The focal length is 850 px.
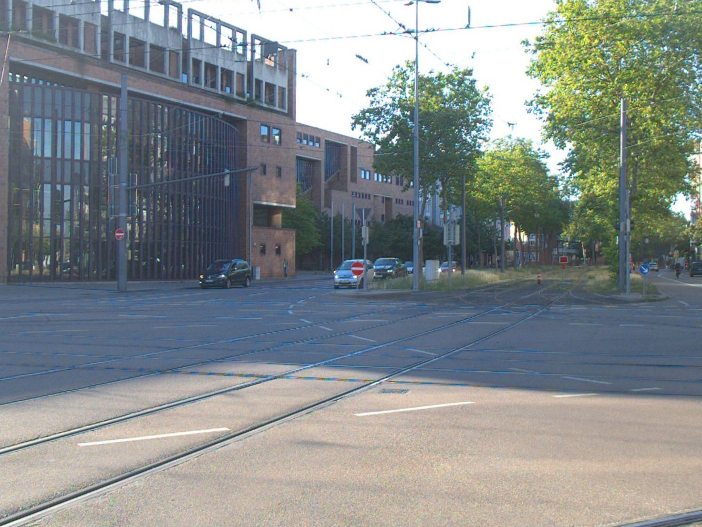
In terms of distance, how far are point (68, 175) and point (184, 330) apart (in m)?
35.8

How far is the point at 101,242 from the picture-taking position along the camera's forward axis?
5372 centimetres

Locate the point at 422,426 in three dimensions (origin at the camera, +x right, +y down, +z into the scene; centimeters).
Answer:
(69, 151, 830)

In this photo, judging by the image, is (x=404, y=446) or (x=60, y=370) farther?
(x=60, y=370)

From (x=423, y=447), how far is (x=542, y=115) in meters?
45.7

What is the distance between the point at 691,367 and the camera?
1359 centimetres

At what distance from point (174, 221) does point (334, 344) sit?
143 ft

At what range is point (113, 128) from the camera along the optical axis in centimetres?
5444

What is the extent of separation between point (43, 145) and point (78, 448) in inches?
1883

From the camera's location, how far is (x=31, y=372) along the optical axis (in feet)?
41.2

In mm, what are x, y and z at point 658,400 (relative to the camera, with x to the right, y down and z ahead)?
(3527, 1496, 9844)

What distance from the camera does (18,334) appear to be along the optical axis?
19213 mm

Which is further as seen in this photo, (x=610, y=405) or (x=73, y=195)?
(x=73, y=195)

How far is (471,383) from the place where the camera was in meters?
11.3

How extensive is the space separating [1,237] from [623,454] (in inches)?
1899

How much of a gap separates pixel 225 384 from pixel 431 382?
9.00ft

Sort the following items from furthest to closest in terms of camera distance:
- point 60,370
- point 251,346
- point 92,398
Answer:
point 251,346
point 60,370
point 92,398

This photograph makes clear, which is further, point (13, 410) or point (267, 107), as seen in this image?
point (267, 107)

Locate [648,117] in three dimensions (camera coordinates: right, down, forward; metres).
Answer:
(15.67, -7.37, 44.92)

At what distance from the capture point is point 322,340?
17.6 meters

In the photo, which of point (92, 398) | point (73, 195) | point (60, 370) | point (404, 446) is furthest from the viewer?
point (73, 195)

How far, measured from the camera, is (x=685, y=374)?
12.3 m

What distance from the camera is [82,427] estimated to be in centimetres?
827
